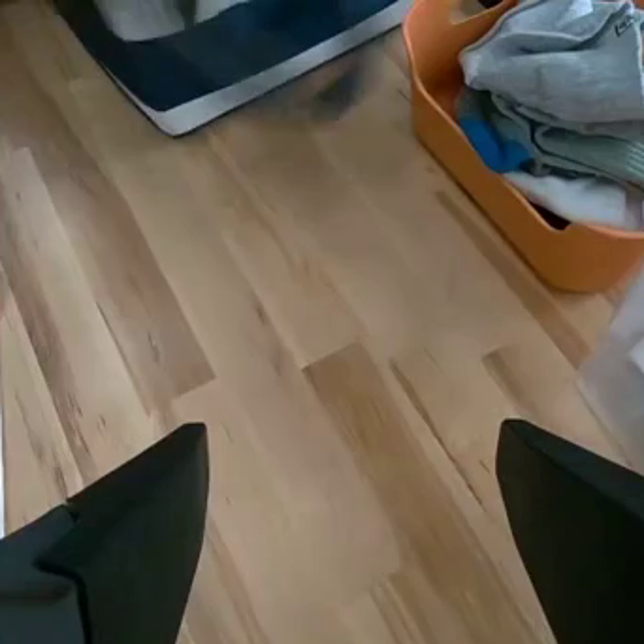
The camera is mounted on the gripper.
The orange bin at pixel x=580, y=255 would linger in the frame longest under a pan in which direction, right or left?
right
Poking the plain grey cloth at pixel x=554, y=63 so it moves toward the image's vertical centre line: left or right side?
right
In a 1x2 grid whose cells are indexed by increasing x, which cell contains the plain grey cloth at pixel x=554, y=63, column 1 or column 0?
column 1
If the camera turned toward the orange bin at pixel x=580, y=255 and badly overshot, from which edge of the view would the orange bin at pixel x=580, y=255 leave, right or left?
left
